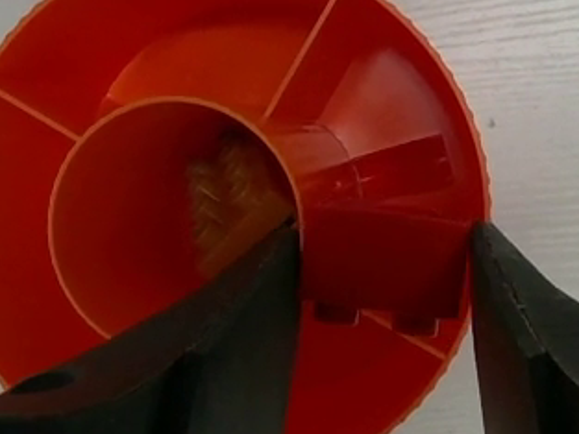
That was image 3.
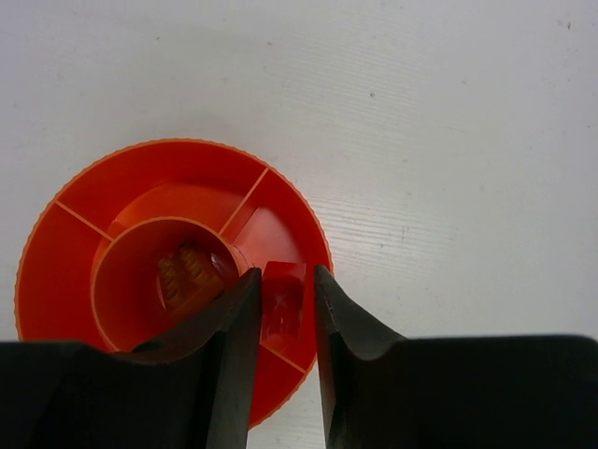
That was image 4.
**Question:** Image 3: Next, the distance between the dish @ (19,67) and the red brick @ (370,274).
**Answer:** 123 millimetres

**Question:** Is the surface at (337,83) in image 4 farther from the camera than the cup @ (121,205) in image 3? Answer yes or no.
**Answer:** Yes

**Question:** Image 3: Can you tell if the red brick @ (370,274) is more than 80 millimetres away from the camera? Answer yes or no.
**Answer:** Yes

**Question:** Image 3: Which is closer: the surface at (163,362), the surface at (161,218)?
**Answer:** The surface at (163,362)

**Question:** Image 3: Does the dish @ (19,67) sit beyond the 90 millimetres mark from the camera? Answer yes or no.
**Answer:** Yes

